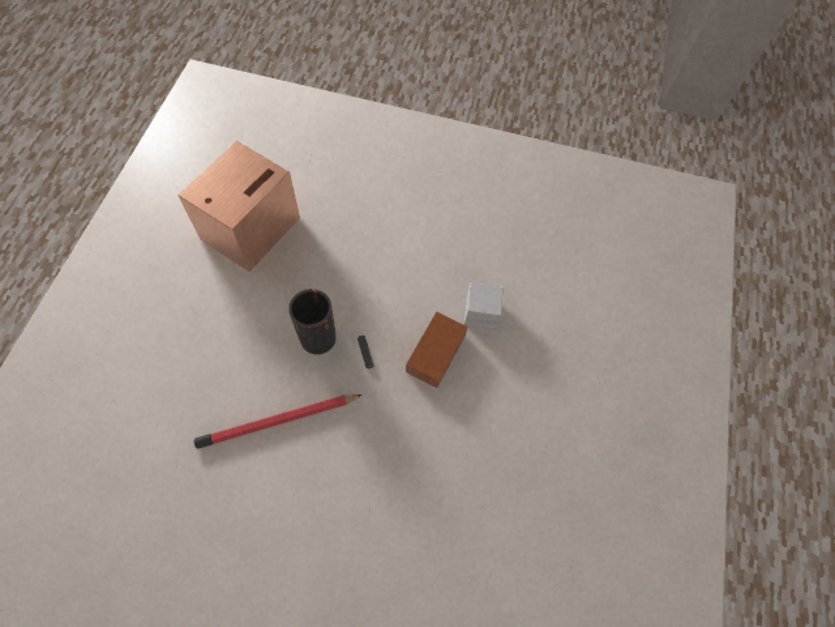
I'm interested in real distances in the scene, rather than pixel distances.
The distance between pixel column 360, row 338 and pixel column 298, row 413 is 8.5 centimetres.
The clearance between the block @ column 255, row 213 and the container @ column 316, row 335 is 7.9 centimetres.
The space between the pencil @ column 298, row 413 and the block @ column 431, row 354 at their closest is 4.4 centimetres.
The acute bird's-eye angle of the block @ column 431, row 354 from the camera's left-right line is 62 deg.
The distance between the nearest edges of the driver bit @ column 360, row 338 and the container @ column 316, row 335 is 1.9 centimetres.
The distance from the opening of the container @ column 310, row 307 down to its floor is 5.7 centimetres.
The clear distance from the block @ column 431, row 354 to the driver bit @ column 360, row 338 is 2.8 centimetres.
